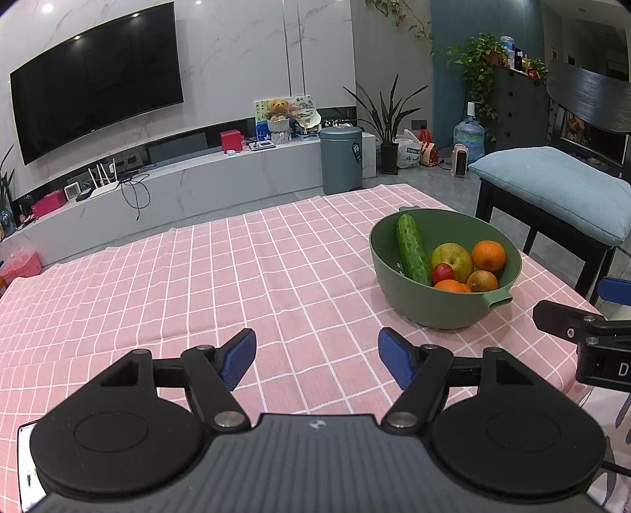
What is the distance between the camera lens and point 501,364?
3.18 inches

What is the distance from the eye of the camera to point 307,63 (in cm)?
161.7

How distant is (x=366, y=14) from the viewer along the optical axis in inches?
59.74

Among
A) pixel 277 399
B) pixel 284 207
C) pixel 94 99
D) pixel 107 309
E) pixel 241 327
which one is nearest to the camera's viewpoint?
pixel 277 399

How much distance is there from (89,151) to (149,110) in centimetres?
50.5

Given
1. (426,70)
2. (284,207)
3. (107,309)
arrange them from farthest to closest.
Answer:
(426,70), (284,207), (107,309)

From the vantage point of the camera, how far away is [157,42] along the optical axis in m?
1.135

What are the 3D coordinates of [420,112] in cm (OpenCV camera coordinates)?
(86.0, -126.0, 208.6)

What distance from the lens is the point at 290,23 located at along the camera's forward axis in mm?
1417

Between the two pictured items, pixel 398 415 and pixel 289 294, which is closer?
pixel 398 415

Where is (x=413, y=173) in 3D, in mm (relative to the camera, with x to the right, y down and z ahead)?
(722, -690, 2043)

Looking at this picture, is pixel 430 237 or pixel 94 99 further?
pixel 94 99

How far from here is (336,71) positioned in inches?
67.20

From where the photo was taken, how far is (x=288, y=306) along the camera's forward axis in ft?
1.218

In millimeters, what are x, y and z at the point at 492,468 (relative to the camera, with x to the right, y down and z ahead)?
(34, 39, 38)

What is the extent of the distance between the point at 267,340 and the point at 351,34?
7.005 feet

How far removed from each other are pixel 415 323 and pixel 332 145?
1.416 m

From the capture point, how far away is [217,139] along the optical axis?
5.666 ft

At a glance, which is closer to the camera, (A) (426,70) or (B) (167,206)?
(B) (167,206)

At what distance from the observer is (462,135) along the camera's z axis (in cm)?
197.4

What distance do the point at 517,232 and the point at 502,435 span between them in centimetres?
155.0

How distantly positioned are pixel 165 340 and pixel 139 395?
30.9 centimetres

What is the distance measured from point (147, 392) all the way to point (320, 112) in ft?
6.884
